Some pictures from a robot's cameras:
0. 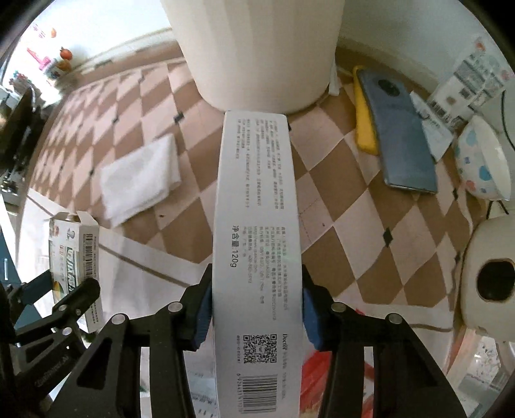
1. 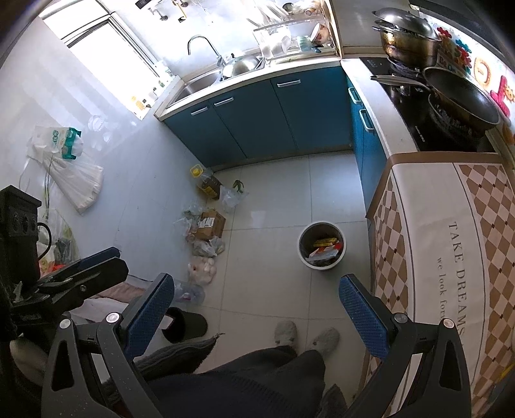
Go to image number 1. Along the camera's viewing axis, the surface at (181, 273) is 127 cm out.
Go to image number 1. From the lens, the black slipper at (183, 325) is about 107 cm away.
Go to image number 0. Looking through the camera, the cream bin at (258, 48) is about 10 cm away.
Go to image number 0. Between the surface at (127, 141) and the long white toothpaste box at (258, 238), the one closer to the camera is the long white toothpaste box at (258, 238).
